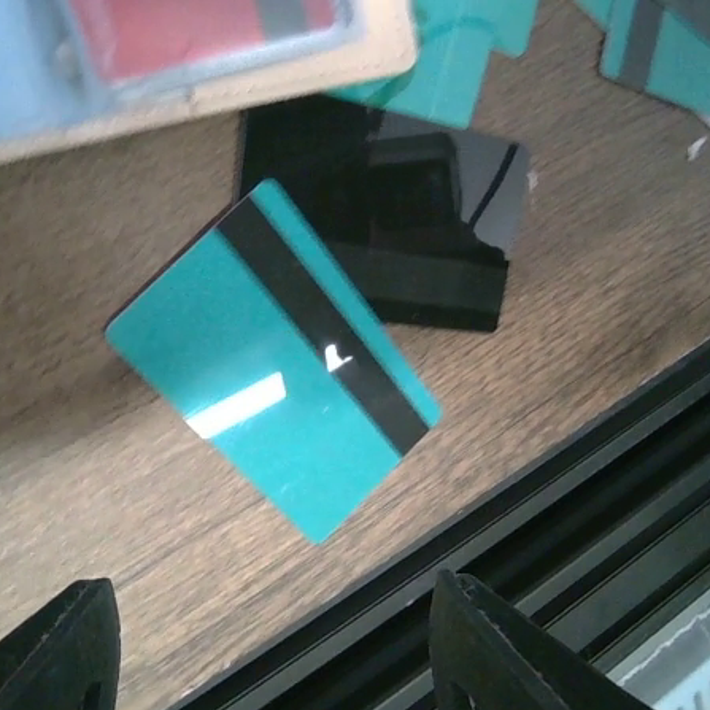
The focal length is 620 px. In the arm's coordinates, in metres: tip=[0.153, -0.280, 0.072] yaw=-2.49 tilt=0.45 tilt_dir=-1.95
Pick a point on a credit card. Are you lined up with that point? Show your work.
Credit card: pixel (253, 332)
Going straight down, the gripper lands at: (172, 475)
Error right in the picture: about 0.022 m
Error up in the picture: about 0.035 m
Picture right, in the arm's axes = (cos(yaw), sin(yaw)) = (cos(-2.49), sin(-2.49)) = (-0.795, -0.606)
Picture up, in the arm's axes = (-sin(yaw), cos(yaw)) = (0.606, -0.795)
Move = error right * picture right + error up * picture up = 0.022 * (-0.795, -0.606) + 0.035 * (0.606, -0.795) = (0.004, -0.041) m
New position = tip + move = (0.153, -0.280) + (0.004, -0.041) = (0.157, -0.321) m
Distance to move = sqrt(0.004^2 + (-0.041)^2) = 0.041 m
Lined up (within 0.02 m)? 0.041 >= 0.02, so no
